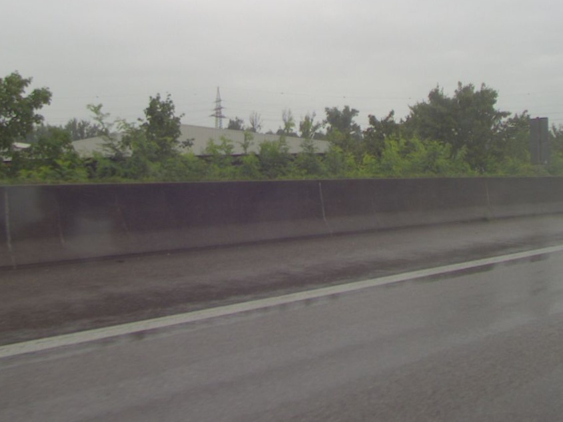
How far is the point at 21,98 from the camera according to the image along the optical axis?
65.9ft

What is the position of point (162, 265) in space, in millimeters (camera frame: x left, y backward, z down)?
(1726, -9563, 759)

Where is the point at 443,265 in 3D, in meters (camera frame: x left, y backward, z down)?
(-2.28, -9.79, 0.73)

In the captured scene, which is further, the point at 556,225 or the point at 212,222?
the point at 556,225

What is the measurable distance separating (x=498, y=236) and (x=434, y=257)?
145 inches

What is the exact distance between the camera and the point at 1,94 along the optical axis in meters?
19.3

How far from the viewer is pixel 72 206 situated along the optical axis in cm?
985

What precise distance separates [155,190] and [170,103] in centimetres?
1221

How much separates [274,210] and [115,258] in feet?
12.3

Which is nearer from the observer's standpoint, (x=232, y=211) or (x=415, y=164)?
(x=232, y=211)

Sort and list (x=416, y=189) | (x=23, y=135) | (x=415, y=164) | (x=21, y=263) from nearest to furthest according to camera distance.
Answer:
(x=21, y=263) → (x=416, y=189) → (x=415, y=164) → (x=23, y=135)

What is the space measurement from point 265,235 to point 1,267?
503cm

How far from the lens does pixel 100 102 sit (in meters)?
13.1

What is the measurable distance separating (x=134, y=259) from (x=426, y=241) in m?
5.69

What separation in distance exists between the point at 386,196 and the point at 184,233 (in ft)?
19.3

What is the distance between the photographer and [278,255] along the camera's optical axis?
1073 centimetres

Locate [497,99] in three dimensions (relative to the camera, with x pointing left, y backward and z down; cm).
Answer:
(-1051, -3327, -530)

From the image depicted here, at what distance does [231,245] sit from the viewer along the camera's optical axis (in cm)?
1165

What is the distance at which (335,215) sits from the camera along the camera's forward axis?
14.1 metres

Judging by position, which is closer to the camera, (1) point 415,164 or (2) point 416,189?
(2) point 416,189

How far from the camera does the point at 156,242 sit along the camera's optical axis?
10.7m

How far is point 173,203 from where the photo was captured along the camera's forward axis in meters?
11.2

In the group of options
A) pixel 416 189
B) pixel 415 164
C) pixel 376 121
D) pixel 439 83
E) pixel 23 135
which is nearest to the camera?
pixel 416 189
